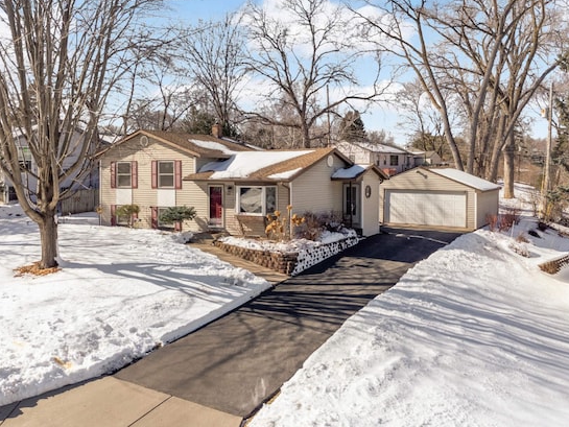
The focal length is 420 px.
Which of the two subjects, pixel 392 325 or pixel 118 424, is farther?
pixel 392 325

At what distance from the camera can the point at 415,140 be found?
5720 cm

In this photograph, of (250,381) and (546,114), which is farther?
(546,114)

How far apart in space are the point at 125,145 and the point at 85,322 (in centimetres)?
1247

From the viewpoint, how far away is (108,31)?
9.90 metres

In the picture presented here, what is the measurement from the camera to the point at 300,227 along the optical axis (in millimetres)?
15002

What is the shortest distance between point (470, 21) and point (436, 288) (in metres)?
23.8

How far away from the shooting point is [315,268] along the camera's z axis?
12.5 metres

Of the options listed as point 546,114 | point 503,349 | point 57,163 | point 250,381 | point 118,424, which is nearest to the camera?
point 118,424

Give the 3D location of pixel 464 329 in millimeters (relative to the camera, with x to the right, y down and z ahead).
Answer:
(3384, 2179, 7874)

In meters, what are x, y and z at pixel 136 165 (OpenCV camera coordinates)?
(-6.39, -2.08, 18.25)

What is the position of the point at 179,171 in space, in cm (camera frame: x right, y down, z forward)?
(-434, -173, 1740)

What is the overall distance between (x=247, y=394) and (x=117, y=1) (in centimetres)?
928

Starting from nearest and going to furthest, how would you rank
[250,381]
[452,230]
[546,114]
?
[250,381]
[452,230]
[546,114]

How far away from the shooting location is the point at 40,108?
31.0 feet

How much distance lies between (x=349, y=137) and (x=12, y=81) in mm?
28857

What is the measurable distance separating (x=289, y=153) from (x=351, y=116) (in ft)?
74.5

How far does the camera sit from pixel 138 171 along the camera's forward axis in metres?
18.2

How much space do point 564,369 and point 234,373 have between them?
16.9 ft

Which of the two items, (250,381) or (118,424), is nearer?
(118,424)

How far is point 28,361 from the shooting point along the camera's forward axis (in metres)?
6.06

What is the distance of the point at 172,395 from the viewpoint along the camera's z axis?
5516mm

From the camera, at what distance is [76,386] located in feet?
18.8
